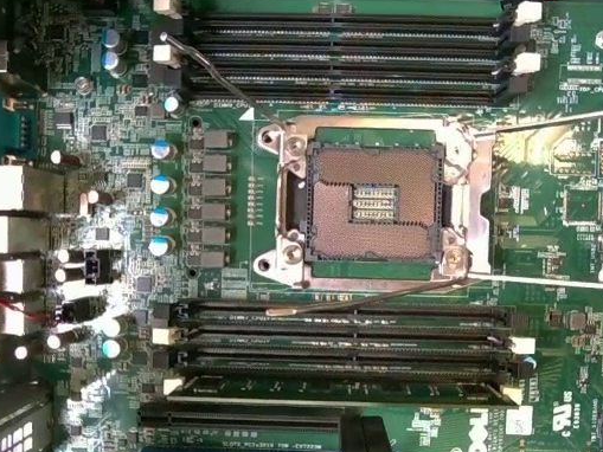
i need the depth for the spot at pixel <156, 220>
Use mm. 203 millimetres.
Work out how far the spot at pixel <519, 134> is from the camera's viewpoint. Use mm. 202 millimetres.
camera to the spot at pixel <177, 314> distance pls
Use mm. 198 millimetres.
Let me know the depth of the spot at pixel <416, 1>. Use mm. 206 millimetres.
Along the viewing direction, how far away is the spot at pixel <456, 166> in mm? 200 millimetres.
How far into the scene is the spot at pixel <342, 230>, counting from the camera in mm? 204 millimetres.
